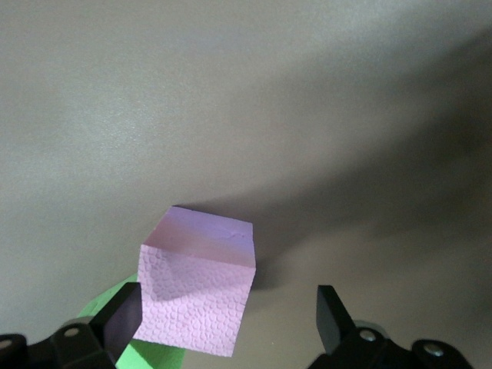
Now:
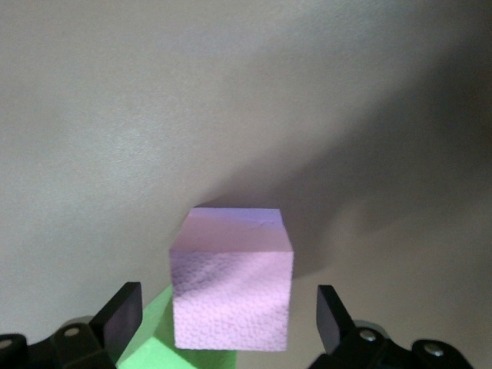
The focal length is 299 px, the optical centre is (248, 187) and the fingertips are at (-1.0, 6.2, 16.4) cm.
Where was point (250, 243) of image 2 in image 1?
[218, 252]
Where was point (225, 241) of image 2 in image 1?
[195, 246]
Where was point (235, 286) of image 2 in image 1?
[196, 289]
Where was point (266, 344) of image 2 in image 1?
[214, 348]
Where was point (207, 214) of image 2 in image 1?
[184, 216]
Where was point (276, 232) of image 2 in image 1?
[244, 246]
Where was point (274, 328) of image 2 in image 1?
[224, 334]
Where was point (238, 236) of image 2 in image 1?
[209, 243]
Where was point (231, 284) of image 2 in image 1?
[193, 287]
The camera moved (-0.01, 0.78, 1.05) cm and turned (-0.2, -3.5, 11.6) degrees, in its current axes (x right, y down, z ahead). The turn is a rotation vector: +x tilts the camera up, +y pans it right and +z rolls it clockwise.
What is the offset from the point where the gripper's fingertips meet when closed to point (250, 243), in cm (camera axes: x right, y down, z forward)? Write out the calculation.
In image 1: (218, 252)
Lens distortion: small
With the camera's turn undone = (218, 252) rotated by (0.2, 3.5, -11.6) degrees = (250, 254)
Shift in y = 254 - 243 = 11 px
Pixels from centre = 254 - 187 = 67 px
Depth = (focal length · move down - pixels from centre · move ahead) / shift = (299 · 0.78 - 67 · 1.05) / 11 = (233.22 - 70.35) / 11 = 162.87 / 11 = 14.8 cm
Right of the camera = (x - centre x) · depth / focal length = (250 - 248) · 14.8 / 299 = 0.1 cm
Down from the camera = (y - centre y) · depth / focal length = (243 - 187) · 14.8 / 299 = 2.8 cm
Offset = (right, down, depth) - fingertips = (0.1, 2.8, 14.8) - (-1.0, 6.2, 16.4) = (1.1, -3.4, -1.6) cm
Between the fingers? no
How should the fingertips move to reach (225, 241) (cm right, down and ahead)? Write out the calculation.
In image 1: (195, 246)
Lens distortion: small
With the camera's turn undone = (195, 246) rotated by (0.2, 3.5, -11.6) degrees = (226, 252)
Shift in y = 252 - 241 = 11 px
Pixels from centre = 252 - 187 = 65 px
Depth = (focal length · move down - pixels from centre · move ahead) / shift = (299 · 0.78 - 65 · 1.05) / 11 = (233.22 - 68.25) / 11 = 164.97 / 11 = 15.0 cm
Right of the camera = (x - centre x) · depth / focal length = (225 - 248) · 15.0 / 299 = -1.2 cm
Down from the camera = (y - centre y) · depth / focal length = (241 - 187) · 15.0 / 299 = 2.7 cm
Offset = (right, down, depth) - fingertips = (-1.2, 2.7, 15.0) - (-1.0, 6.2, 16.4) = (-0.2, -3.5, -1.4) cm
Between the fingers? no
